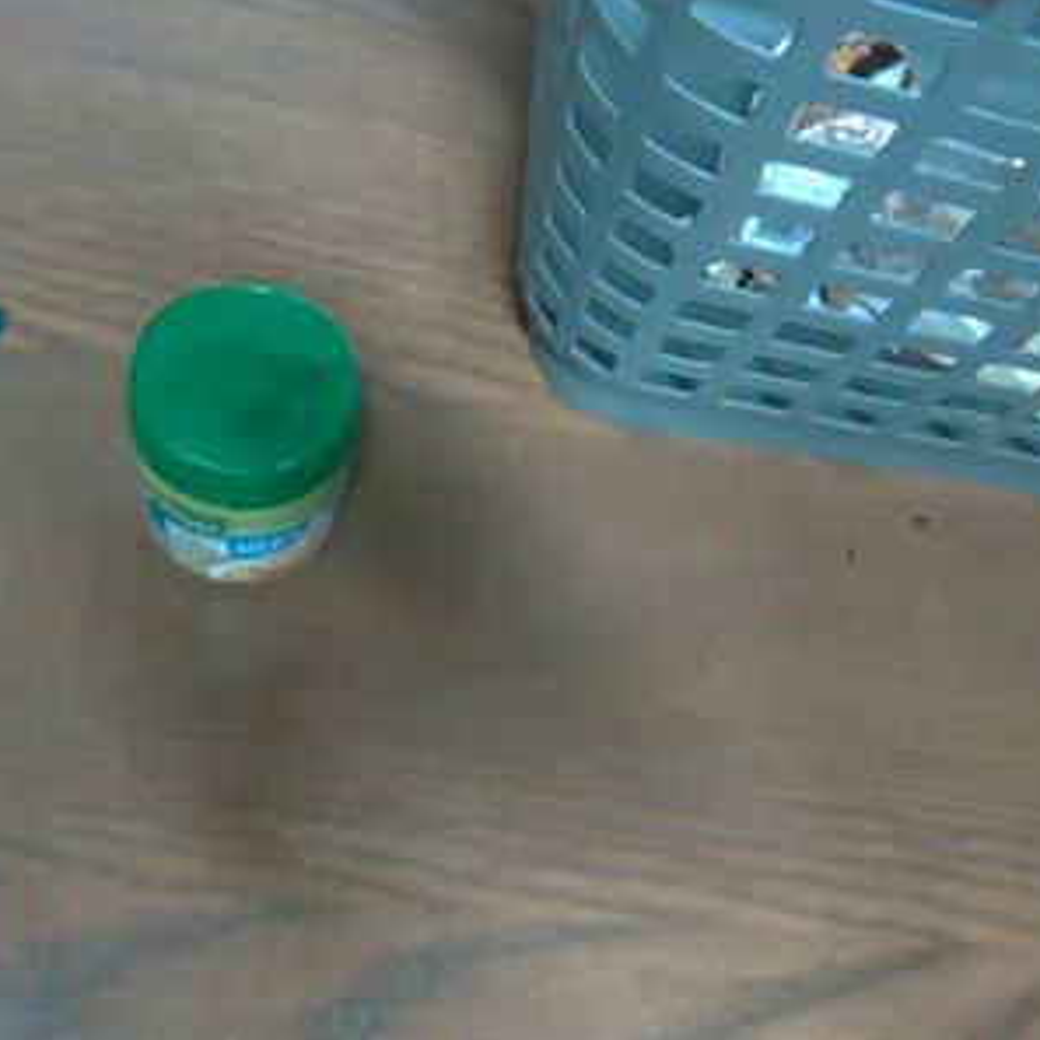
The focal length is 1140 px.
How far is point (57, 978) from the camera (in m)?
0.320
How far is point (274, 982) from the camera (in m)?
0.334
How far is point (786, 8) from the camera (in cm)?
25.0
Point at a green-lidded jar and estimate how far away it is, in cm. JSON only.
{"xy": [243, 369], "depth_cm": 33.1}
